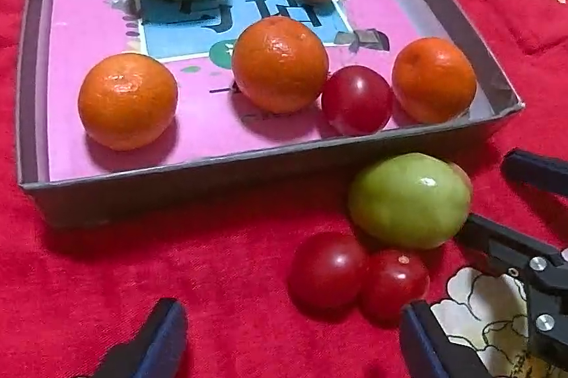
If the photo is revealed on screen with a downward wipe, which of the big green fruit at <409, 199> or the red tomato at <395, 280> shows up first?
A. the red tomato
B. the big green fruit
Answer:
B
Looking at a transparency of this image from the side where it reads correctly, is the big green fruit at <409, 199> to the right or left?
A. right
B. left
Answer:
A
